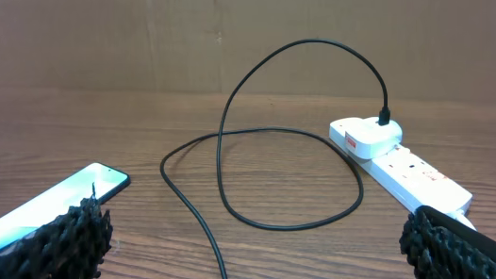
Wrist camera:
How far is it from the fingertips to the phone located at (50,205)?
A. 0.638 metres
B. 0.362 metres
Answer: B. 0.362 metres
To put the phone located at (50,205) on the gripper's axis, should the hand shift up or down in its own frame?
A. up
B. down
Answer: B. down
